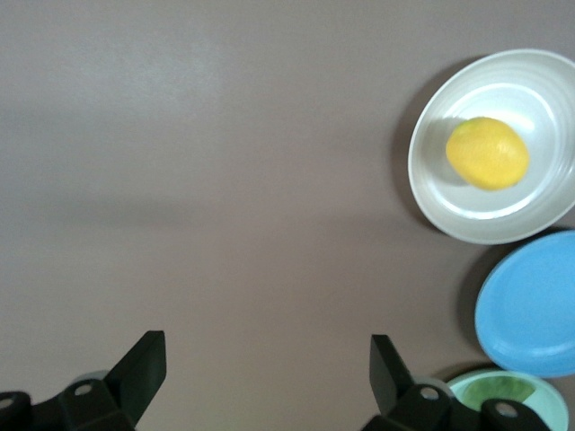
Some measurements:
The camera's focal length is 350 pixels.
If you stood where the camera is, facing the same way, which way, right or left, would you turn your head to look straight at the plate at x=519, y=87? right
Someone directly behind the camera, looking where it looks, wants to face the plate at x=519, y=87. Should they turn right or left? right
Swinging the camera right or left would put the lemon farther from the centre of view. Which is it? left
